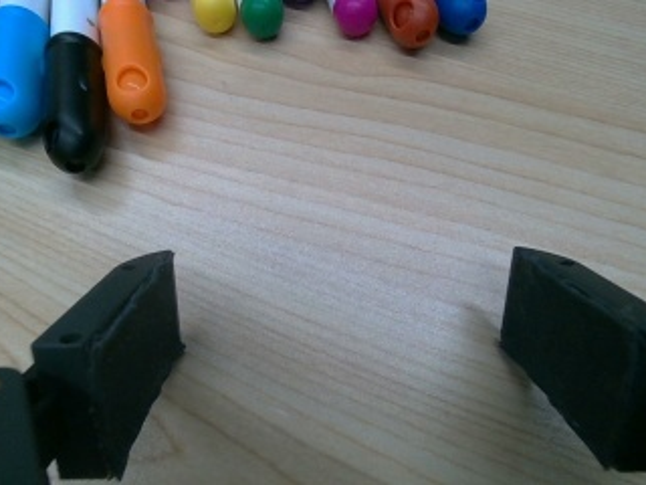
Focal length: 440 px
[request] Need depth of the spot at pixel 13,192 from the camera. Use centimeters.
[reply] ~12 centimeters
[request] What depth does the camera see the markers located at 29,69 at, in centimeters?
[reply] ~12 centimeters
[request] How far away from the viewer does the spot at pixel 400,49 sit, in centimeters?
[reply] ~15 centimeters
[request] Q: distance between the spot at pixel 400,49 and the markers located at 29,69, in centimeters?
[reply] ~12 centimeters
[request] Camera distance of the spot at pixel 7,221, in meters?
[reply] ~0.11 meters
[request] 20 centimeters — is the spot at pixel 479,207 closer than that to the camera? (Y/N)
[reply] Y
